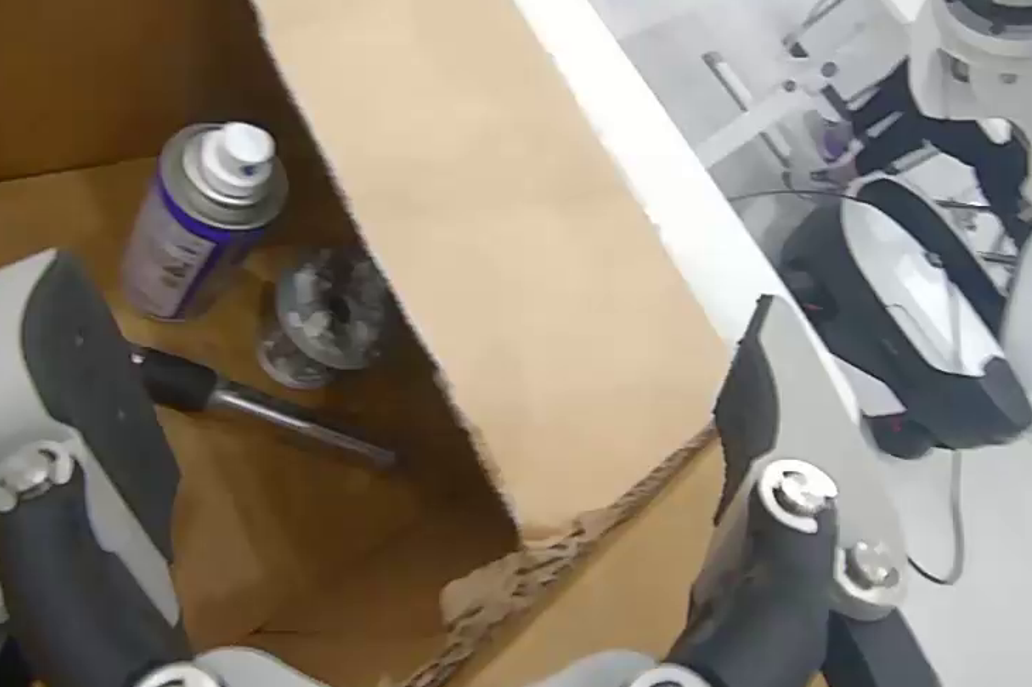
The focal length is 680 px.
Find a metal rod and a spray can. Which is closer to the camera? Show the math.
Metal rod: pixel (298, 421), depth ≈ 30.0 cm
Spray can: pixel (199, 222), depth ≈ 23.0 cm
Depths: 23.0 < 30.0
Answer: spray can
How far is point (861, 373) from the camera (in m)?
1.712
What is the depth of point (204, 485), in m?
0.281
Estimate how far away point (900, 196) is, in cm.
176.9
